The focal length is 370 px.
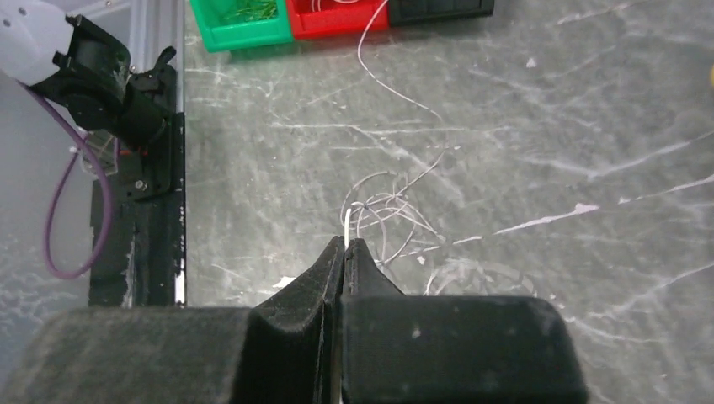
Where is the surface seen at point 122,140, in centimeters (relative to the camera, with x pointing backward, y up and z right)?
(-44.9, 7.4, -29.9)

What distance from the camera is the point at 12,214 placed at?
47.8 centimetres

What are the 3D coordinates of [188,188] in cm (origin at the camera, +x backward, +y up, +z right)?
(-44.4, 1.4, -21.4)

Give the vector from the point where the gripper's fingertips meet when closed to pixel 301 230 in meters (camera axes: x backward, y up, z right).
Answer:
(-0.248, -0.014, -0.062)

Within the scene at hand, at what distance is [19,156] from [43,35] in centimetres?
29.1

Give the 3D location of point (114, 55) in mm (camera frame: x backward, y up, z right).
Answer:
(-378, 152, -260)

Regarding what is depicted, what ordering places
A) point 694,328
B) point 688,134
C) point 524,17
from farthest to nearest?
point 524,17 → point 688,134 → point 694,328

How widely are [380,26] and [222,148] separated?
0.245m

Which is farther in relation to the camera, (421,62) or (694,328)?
(421,62)

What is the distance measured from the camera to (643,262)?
0.325m

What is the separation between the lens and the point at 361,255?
0.116 metres

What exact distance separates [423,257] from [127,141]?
1.260 feet

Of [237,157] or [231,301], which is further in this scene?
[237,157]

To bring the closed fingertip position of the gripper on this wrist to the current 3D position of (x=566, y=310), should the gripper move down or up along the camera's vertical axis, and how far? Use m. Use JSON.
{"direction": "down", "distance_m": 0.080}

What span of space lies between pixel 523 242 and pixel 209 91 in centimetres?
43.3

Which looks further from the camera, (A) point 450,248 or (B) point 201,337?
(A) point 450,248

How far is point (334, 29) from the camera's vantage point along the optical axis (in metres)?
0.444

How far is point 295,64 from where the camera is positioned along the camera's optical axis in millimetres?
480

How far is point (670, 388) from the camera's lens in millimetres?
291

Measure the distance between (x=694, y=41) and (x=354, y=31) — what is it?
37.2 cm

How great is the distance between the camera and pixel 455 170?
0.388 m

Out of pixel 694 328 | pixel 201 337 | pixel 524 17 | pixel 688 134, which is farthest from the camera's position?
pixel 524 17

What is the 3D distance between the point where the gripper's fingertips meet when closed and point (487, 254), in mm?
241

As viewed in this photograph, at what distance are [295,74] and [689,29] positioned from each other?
0.451 metres

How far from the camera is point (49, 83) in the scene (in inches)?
13.45

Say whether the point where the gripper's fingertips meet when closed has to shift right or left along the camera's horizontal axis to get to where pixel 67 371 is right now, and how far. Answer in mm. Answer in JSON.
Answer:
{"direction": "left", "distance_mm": 19}

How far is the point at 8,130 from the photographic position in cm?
53.5
